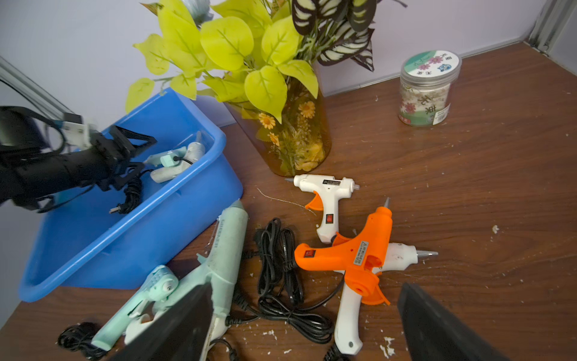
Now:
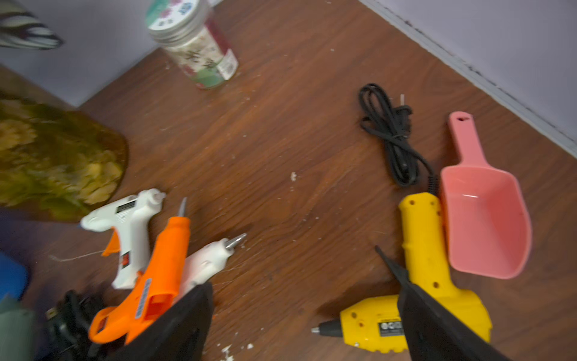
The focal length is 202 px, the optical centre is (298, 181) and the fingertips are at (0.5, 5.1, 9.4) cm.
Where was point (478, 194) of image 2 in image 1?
out of view
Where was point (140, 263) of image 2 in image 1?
[337, 227]
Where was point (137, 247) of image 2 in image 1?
[336, 214]
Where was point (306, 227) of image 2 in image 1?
[505, 282]
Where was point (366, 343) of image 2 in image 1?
out of view
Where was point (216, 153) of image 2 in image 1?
[410, 176]
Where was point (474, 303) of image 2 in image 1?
out of view
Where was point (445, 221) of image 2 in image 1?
out of view
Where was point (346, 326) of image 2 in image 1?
out of view
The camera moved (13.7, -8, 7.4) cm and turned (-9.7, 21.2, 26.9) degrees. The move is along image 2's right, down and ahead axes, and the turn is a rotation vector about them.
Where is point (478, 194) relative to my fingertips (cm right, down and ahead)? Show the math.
Same point in image 1: out of view, so can't triangulate
Depth ≈ 18.8 cm
Right of the camera = (x − centre x) × depth / focal length = (478 − 298) × 18.8 / 202 = 16.8 cm
Down from the camera = (y − centre y) × depth / focal length = (194 − 181) × 18.8 / 202 = 1.2 cm
Offset = (right, down, depth) − fingertips = (16.8, 1.2, 18.8) − (0.5, 5.1, 9.4) = (16.3, -3.9, 9.4) cm
Would the fingertips close on that exact spot? no
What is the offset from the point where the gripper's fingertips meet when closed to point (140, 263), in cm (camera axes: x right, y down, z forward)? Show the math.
Same point in image 1: (337, 227)
Lens distortion: small
Corrected for the turn = (337, 227) rotated by (9.7, -21.2, -26.9) degrees = (272, 188)
Shift in x = 272 − 140 = 132 px
Pixels from centre = 272 − 298 = -26 px
Depth = (focal length × move right − pixels from centre × move ahead) / shift = (202 × 13.7 − (-26) × 7.4) / 132 = (2767.4 − (-192.4)) / 132 = 2959.8 / 132 = 22.4 cm
Right of the camera ≈ -17.6 cm
Down from the camera ≈ 8.5 cm
Offset = (right, down, depth) − fingertips = (-17.6, 8.5, 22.4) − (0.5, 5.1, 9.4) = (-18.1, 3.4, 13.0) cm
Would the fingertips close on that exact spot? no
